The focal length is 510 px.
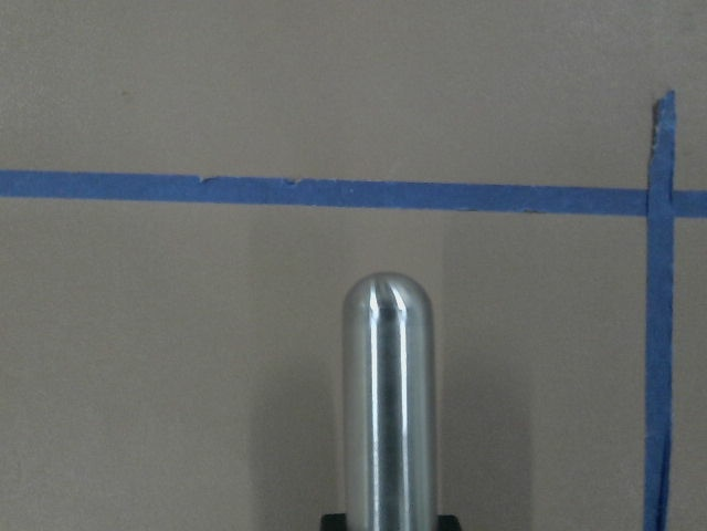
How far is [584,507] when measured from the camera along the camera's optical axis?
0.607 feet

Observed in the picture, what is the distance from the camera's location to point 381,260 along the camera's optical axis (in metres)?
0.186

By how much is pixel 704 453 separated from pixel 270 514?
6.26 inches

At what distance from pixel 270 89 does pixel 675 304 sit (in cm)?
16.8

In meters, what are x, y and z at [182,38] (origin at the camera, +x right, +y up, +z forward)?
(-0.063, 0.084, 0.188)

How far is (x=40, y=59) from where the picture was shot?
0.187 meters

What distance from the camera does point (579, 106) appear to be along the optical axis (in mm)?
188

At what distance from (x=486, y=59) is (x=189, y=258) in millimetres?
130

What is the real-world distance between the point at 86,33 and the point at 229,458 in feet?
0.534

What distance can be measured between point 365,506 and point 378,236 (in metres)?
0.089

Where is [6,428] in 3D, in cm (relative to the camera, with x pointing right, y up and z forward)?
(-12.5, -5.8, 18.4)

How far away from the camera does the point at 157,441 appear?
7.25 inches

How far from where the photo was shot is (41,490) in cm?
18.4

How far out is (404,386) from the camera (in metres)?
0.166

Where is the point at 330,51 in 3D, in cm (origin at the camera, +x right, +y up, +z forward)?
(-0.8, 7.9, 18.8)

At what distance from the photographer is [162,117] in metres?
0.187

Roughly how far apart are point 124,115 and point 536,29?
154 millimetres

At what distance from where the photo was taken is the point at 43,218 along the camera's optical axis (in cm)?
18.6
